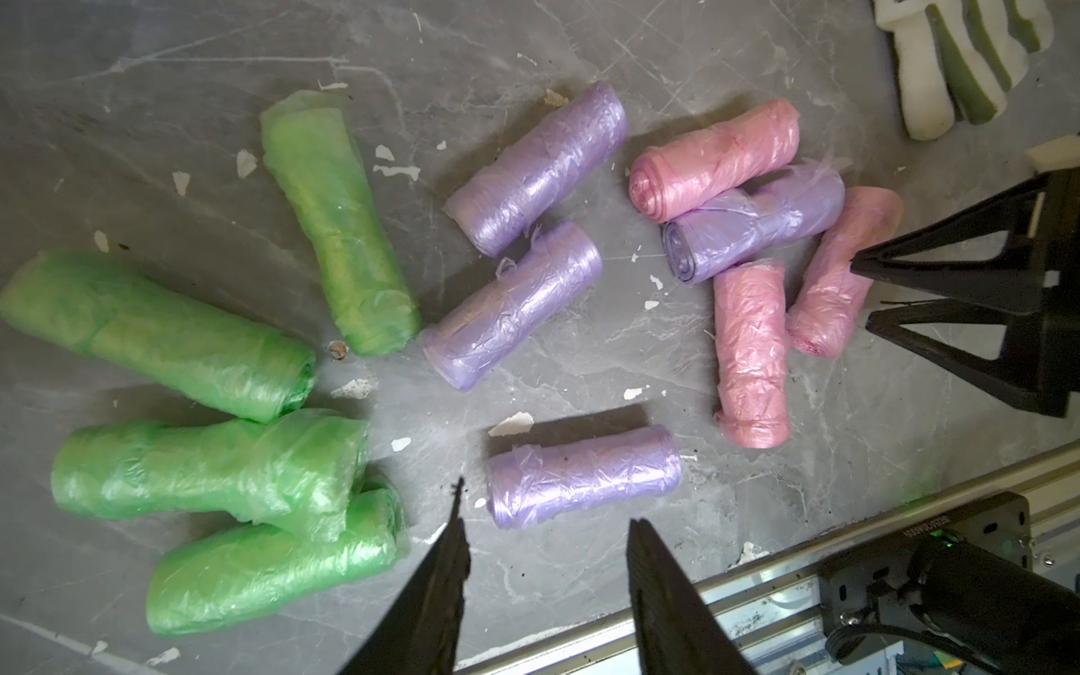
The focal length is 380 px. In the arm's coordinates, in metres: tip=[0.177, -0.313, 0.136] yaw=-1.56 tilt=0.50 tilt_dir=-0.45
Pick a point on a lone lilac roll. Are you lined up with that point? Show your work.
Lone lilac roll: at (585, 473)
Spot straight below the gripper: (491, 415)
Gap right in the image: about 0.047 m
Gap up in the image: about -0.025 m
Image right, in the arm's axes = (cos(yaw), sin(yaw)) = (cos(-1.56), sin(-1.56)) = (0.011, -1.000)
Image up, in the arm's axes = (-sin(yaw), cos(yaw)) = (1.000, 0.011)
Move = gap right * image right + gap up * image up = 0.047 * (0.011, -1.000) + (-0.025) * (1.000, 0.011) = (-0.024, -0.047) m
Target = tip + move = (0.177, -0.313) + (-0.024, -0.047) = (0.153, -0.360) m
Distance to move = sqrt((-0.024)^2 + (-0.047)^2) = 0.053 m
Lined up (within 0.02 m)? 0.053 >= 0.02, so no
